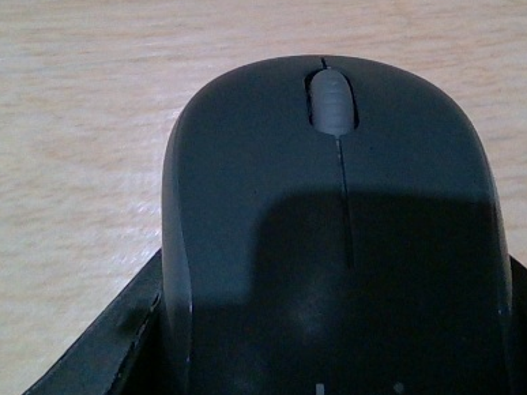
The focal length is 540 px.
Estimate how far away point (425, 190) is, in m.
0.083
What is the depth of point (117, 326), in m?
0.074
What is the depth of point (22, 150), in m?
0.118
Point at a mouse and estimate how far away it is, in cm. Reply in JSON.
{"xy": [338, 315], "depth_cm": 7.2}
